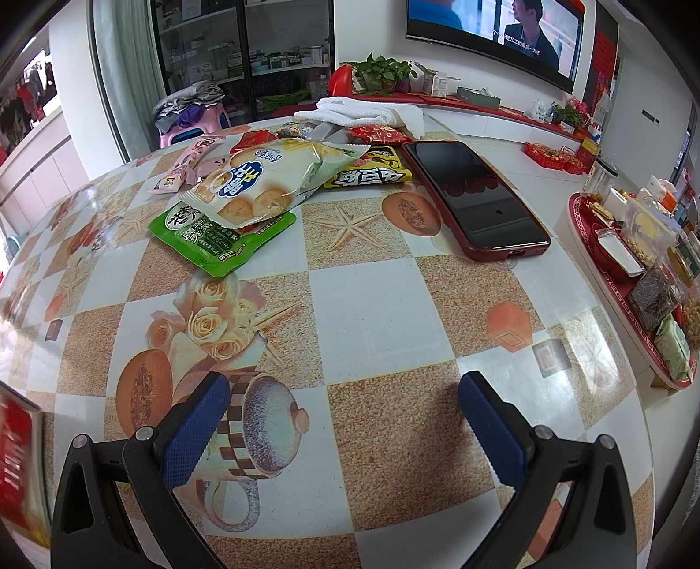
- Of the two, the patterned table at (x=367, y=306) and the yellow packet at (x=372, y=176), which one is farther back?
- The yellow packet
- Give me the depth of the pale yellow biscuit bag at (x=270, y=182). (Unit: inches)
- 7.3in
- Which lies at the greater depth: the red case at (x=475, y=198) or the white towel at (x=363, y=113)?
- The white towel
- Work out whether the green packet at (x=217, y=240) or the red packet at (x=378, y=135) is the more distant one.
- The red packet
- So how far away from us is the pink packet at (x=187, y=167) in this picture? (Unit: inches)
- 9.0in
